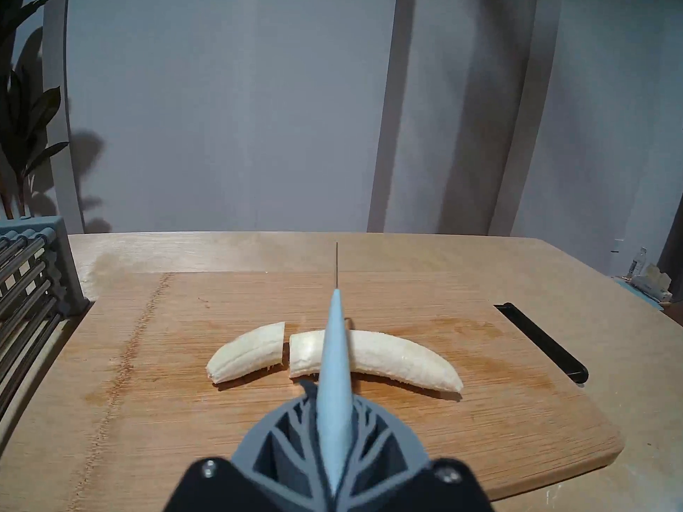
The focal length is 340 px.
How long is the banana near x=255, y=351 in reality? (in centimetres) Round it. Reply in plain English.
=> The true length of the banana near x=255, y=351, not its pixel size, is 5 cm.
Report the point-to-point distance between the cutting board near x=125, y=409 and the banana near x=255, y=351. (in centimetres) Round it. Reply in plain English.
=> Straight-line distance, the cutting board near x=125, y=409 to the banana near x=255, y=351: 8 cm.
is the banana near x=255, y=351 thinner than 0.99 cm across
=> No
